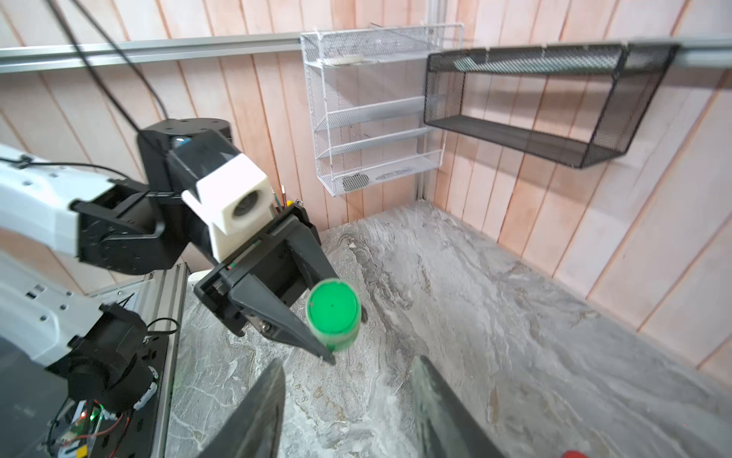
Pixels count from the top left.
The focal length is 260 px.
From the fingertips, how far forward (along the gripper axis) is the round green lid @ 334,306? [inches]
2.0
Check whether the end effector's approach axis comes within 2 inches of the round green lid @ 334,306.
Yep
